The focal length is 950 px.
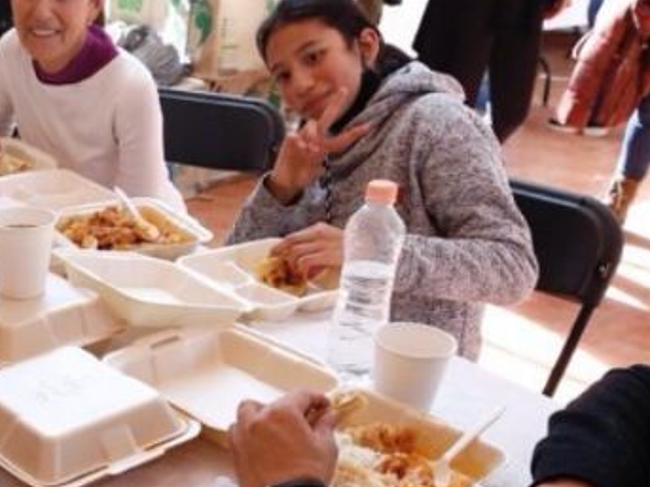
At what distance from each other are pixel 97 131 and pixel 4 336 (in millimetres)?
1289

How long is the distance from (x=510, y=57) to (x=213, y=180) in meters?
1.60

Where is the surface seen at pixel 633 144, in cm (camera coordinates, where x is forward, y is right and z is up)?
(412, 126, 39)

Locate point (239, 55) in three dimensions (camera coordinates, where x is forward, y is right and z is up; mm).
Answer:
(4782, -431, 914)

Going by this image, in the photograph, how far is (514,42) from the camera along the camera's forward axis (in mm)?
3799

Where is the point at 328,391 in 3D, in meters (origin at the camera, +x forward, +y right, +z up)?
(1.26, 0.00, -0.20)

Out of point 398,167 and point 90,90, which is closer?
point 398,167

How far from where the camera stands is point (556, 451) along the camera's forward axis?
1111 mm

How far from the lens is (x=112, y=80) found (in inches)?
96.8

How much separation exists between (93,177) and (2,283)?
119cm

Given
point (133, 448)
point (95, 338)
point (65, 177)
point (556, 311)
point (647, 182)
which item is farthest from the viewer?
point (647, 182)

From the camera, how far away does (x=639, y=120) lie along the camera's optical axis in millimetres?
4038

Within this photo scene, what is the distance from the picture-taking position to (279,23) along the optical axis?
189 centimetres

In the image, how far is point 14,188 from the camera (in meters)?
2.04

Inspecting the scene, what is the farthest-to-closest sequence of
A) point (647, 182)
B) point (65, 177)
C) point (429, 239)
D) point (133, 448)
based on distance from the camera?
point (647, 182) → point (65, 177) → point (429, 239) → point (133, 448)

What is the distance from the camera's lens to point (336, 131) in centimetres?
192

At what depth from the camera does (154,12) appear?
4.78 m

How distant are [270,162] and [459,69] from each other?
1.32 metres

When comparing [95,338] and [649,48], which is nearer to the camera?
[95,338]

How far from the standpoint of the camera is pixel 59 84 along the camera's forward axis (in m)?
2.49

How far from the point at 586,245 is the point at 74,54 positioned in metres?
1.39

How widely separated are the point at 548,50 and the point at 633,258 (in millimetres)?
4605

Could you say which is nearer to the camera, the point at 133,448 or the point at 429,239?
the point at 133,448
